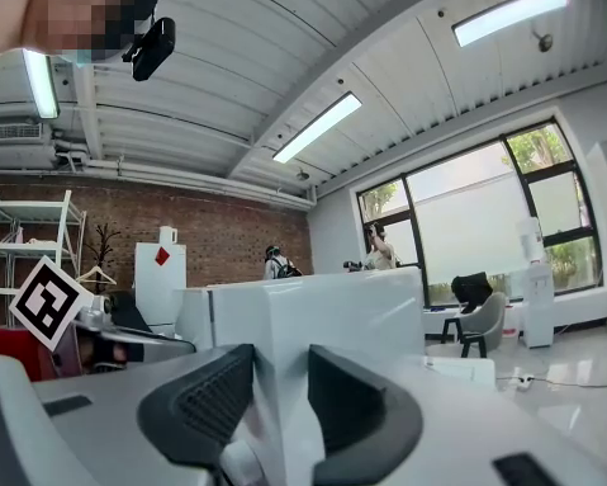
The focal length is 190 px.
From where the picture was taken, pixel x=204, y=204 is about 2.57 meters away.
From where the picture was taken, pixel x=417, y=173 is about 2.73 meters away.
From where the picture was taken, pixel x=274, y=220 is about 3.38 meters away.
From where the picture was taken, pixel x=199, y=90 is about 1.40 meters away.
